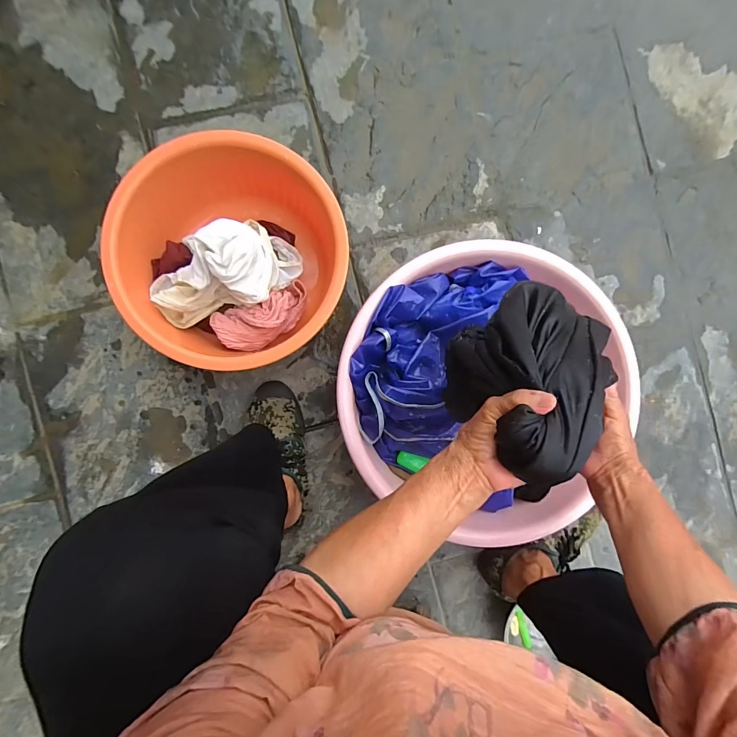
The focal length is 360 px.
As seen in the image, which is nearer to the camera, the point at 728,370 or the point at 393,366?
the point at 393,366

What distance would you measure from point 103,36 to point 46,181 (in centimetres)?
28.5

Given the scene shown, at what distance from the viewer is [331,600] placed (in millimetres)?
287

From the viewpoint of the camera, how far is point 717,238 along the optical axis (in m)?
0.72

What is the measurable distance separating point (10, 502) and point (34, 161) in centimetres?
60.9

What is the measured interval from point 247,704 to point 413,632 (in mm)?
123

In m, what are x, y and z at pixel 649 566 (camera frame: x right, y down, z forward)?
(0.261, 0.184, 0.338)

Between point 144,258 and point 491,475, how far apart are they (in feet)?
1.92

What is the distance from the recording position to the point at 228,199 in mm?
624

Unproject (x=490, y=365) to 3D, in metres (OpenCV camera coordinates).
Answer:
(0.122, -0.003, 0.363)

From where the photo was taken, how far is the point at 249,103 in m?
0.68

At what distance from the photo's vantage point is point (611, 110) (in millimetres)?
707

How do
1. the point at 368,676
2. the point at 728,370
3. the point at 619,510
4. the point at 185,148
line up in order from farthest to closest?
the point at 728,370, the point at 185,148, the point at 619,510, the point at 368,676

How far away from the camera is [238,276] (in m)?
0.54

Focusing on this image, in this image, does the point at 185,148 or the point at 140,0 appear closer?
the point at 185,148

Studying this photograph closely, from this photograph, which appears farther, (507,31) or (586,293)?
(507,31)

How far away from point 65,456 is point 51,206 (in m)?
0.45

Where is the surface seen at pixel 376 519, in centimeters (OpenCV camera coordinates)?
(0.7, 13.8, 33.0)

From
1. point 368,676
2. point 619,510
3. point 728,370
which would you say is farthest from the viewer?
point 728,370

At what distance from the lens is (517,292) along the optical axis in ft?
1.22

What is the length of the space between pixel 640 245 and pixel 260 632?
0.88 metres

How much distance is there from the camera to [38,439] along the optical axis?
656 mm

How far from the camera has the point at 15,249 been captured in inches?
25.73
